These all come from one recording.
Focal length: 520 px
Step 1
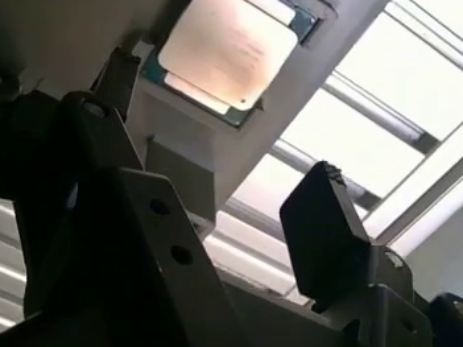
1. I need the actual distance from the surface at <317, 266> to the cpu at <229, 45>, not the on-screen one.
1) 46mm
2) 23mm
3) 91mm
3
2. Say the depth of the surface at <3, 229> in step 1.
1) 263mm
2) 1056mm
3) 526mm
1
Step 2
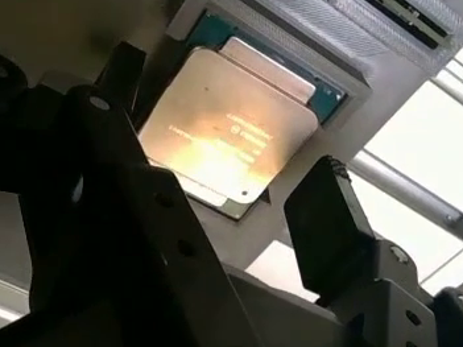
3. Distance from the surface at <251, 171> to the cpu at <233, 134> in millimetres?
14mm
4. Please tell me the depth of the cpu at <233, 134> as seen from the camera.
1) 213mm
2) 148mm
2
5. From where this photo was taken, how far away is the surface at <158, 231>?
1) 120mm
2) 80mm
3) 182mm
2
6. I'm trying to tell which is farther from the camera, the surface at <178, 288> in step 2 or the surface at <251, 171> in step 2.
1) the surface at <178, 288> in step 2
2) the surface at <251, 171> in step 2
2
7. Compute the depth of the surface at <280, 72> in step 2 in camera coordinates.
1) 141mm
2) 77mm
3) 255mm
1
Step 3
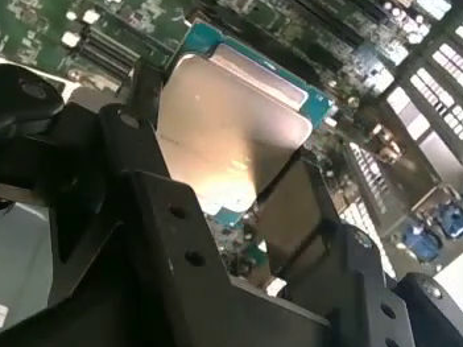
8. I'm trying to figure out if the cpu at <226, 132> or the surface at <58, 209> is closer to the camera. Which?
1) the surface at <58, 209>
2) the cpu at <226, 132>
1
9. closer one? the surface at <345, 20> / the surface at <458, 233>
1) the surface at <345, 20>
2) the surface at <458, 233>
2
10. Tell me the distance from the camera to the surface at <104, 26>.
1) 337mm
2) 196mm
1
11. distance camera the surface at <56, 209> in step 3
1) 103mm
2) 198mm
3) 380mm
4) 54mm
1
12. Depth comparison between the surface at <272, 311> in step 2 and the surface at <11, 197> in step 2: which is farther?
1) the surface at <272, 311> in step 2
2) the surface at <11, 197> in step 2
2
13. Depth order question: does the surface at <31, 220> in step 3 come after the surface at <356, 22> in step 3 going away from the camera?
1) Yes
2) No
1
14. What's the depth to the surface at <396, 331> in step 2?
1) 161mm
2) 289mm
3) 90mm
3
